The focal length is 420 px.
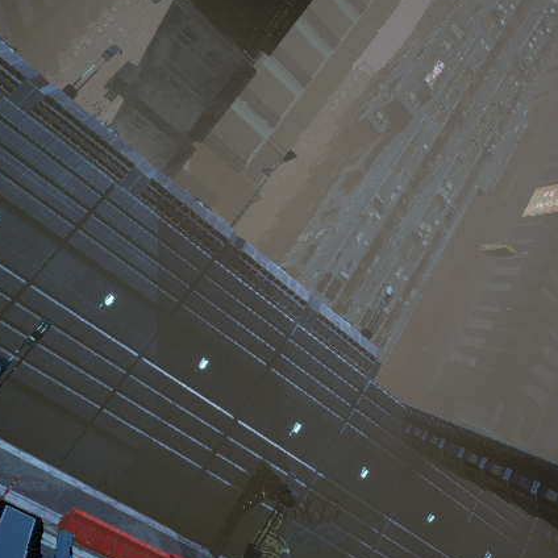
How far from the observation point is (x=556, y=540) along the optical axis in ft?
99.4

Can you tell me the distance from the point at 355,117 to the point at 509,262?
30646mm

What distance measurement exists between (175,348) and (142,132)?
14221 millimetres

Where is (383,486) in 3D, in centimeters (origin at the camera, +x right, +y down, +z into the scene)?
(635, 1256, 2637)

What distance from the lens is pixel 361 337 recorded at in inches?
1049

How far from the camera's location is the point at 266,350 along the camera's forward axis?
23.1 meters

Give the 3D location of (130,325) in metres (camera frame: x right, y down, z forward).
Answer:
(-7.23, 2.23, 20.58)

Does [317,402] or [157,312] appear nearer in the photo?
[157,312]

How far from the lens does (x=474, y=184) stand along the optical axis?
166ft

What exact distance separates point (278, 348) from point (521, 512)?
2269 centimetres

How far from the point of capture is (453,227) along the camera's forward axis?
162 ft

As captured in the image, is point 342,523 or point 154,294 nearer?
point 154,294

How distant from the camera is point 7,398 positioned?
60.8ft

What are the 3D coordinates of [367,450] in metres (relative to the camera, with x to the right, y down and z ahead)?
(5.28, 10.17, 25.69)

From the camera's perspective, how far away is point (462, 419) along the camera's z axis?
50612mm

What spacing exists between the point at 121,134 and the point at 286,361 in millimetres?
17858

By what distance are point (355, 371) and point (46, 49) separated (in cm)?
5111

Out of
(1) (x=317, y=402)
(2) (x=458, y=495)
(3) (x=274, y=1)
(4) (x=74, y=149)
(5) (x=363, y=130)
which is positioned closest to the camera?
(3) (x=274, y=1)

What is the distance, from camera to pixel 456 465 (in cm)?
2290

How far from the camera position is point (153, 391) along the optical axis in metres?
20.8

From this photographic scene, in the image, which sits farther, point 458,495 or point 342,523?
point 458,495

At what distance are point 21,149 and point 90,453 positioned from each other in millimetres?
14229

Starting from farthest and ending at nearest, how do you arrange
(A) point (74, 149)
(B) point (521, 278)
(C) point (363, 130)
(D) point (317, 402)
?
(B) point (521, 278), (C) point (363, 130), (D) point (317, 402), (A) point (74, 149)
